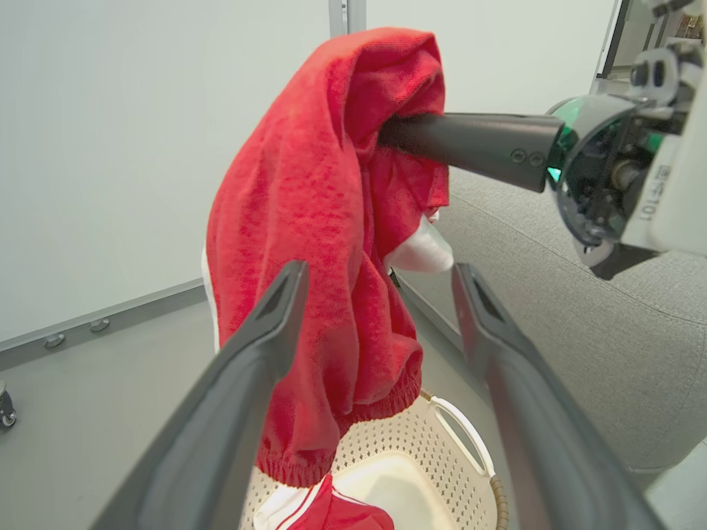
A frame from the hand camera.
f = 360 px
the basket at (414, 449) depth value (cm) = 54.4
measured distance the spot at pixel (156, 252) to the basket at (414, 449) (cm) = 65.8
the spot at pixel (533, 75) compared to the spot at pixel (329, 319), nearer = spot at pixel (329, 319)
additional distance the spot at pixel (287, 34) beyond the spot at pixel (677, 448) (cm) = 32.3
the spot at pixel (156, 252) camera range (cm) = 79.1
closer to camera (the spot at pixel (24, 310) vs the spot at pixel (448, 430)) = spot at pixel (448, 430)
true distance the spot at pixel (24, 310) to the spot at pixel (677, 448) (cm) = 110.7
